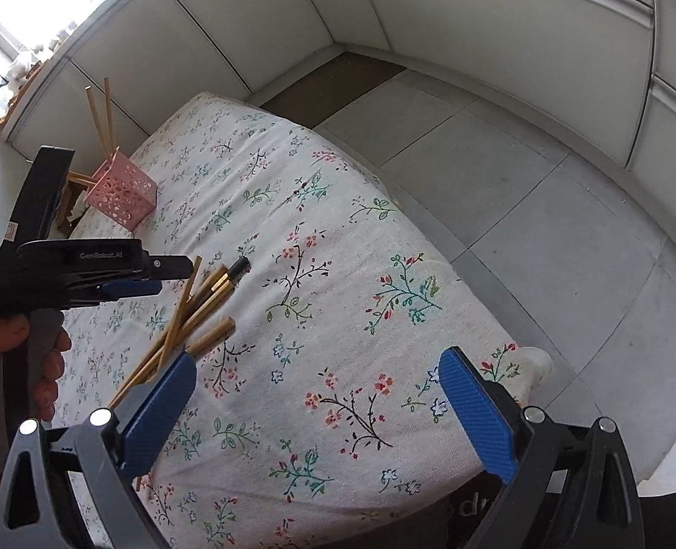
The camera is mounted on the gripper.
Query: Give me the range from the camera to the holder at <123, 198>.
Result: 35.0 centimetres
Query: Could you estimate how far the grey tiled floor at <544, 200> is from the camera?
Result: 47.5 centimetres
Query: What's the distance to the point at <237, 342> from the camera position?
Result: 21.2 centimetres
